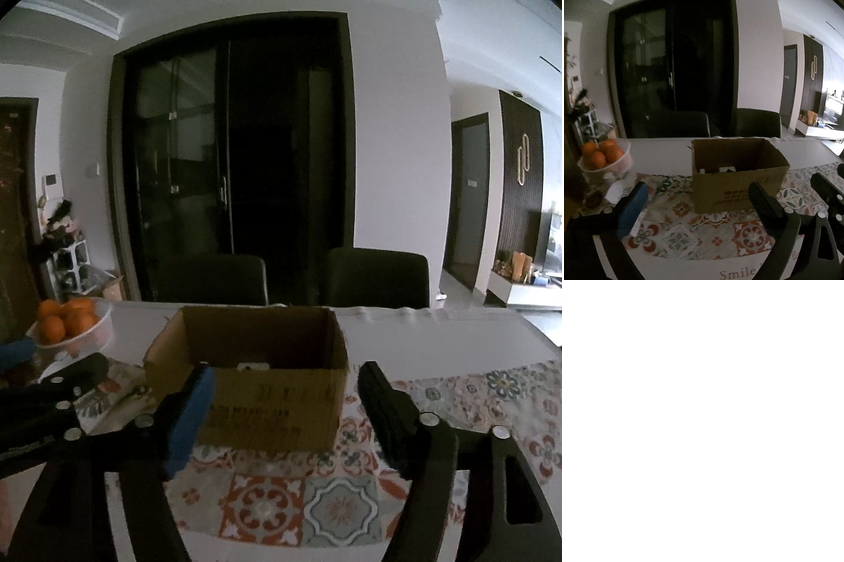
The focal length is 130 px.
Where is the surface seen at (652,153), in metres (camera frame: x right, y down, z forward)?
(-0.238, 0.061, 0.573)

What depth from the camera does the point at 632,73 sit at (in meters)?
1.305

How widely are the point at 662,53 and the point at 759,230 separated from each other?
1.680m

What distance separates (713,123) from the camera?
5.762ft

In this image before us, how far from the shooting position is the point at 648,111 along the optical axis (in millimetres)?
1562

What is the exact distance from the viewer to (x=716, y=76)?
4.846 ft

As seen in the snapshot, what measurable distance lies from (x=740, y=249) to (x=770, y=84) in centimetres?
160.6

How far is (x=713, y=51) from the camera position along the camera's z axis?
1338mm

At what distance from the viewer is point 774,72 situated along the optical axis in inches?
49.98

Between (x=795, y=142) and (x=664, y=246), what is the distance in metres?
0.829

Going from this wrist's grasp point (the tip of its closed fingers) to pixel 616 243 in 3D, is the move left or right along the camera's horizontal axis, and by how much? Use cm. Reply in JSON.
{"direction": "left", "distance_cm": 4.1}

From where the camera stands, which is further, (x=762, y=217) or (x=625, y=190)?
(x=625, y=190)

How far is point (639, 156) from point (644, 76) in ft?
4.020

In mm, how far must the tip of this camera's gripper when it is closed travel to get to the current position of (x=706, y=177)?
128

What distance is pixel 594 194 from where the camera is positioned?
0.989ft

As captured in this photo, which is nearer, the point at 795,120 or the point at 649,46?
the point at 649,46

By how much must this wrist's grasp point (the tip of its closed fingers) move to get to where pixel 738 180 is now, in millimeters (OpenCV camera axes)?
(79, 44, 134)

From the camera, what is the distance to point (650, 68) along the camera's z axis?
1.303 metres

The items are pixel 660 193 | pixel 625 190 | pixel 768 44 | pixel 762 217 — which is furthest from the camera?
pixel 768 44

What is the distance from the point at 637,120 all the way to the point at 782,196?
1763mm

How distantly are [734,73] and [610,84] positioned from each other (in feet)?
4.838

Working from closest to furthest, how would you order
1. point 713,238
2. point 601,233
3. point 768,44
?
1. point 601,233
2. point 713,238
3. point 768,44

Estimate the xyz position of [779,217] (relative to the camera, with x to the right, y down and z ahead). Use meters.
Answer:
(0.046, 0.046, 0.060)

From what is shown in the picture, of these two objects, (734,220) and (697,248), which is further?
(734,220)

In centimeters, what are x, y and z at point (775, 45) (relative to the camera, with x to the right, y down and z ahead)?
(86.0, -112.5, 110.1)

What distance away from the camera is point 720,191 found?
0.901ft

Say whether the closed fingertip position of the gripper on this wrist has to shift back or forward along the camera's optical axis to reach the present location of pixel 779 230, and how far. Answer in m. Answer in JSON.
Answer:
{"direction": "back", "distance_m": 0.074}
